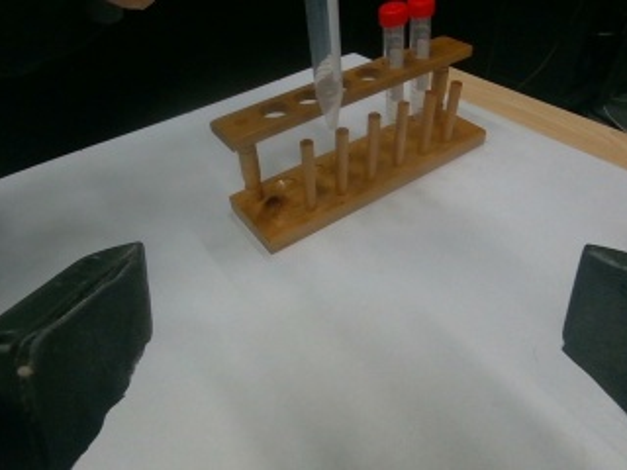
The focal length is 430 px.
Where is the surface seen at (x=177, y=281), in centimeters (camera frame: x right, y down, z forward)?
(-9.9, 3.3, 30.9)

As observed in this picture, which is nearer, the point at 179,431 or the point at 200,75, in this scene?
the point at 179,431

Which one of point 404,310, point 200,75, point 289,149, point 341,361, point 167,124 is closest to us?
point 341,361

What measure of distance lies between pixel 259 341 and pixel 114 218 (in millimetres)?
187

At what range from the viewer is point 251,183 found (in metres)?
0.331

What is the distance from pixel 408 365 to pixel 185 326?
144mm

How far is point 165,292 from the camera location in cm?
30.2

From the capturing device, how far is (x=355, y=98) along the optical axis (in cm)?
32.6

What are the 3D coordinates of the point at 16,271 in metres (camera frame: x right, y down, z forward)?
(-0.228, 0.028, 0.324)

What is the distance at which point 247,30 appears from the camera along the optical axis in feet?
3.437

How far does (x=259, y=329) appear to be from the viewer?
27.5 centimetres

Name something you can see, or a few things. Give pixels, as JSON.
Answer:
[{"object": "wooden rack", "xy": [359, 147]}]

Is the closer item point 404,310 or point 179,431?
point 179,431

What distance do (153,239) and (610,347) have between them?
12.80 inches

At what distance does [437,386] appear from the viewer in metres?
0.240

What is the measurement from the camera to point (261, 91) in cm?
53.6

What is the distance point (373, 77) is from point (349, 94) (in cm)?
4.6

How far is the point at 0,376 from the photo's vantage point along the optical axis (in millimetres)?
54
